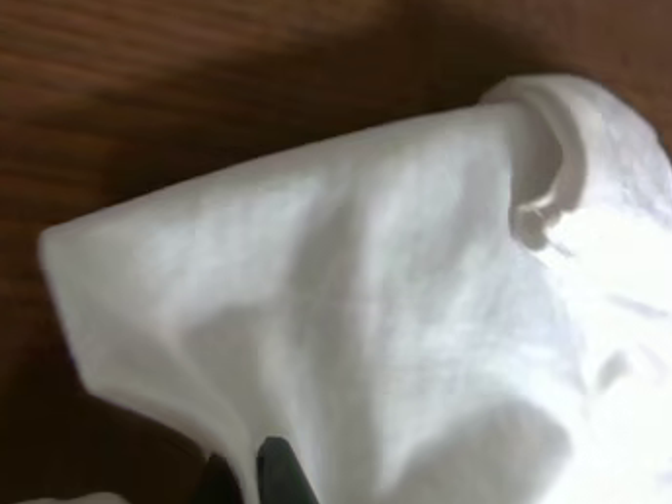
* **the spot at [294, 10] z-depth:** 131 millimetres
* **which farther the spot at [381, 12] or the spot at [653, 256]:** the spot at [653, 256]
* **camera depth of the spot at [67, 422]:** 126 millimetres
